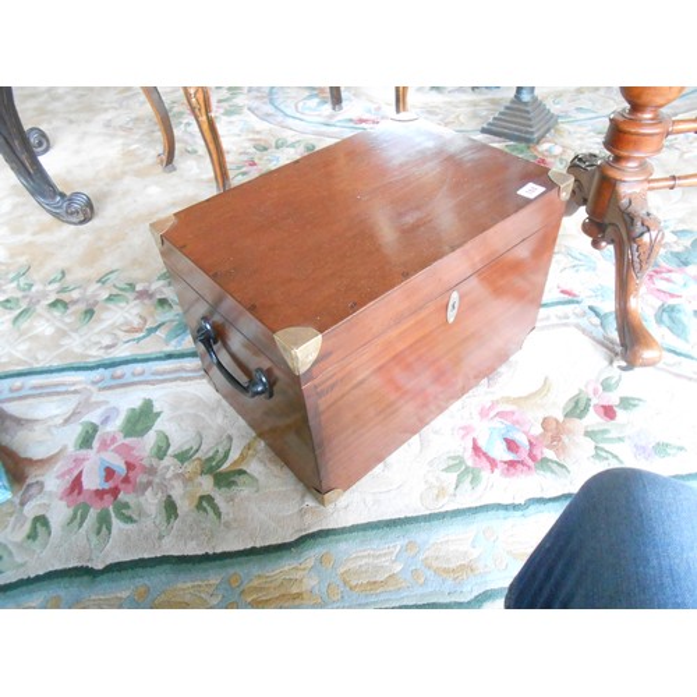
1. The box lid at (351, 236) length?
about 41.3 cm
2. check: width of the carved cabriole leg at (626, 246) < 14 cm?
yes
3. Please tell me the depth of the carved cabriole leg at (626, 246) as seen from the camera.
about 91.3 cm
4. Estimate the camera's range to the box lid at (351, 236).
about 74.5 cm
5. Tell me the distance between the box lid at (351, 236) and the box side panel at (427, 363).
about 17.5 cm
